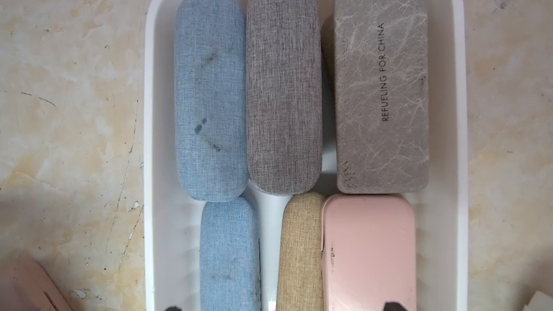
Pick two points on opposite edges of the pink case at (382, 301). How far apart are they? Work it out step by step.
Real size ≈ 7.1 cm
Edges: (324, 302), (415, 301)
Size in the image = √((415 - 324)² + (302 - 301)²) = 91 px
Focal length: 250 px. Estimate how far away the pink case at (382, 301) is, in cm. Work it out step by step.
Distance from the camera = focal length · real size / size in the image = 250 · 7.1 / 91 = 19.5 cm
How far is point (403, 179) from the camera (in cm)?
19.0
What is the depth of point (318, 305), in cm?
22.6
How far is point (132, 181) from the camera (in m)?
0.284
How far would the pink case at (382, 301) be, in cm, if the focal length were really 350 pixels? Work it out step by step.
Distance from the camera = focal length · real size / size in the image = 350 · 7.1 / 91 = 27.3 cm
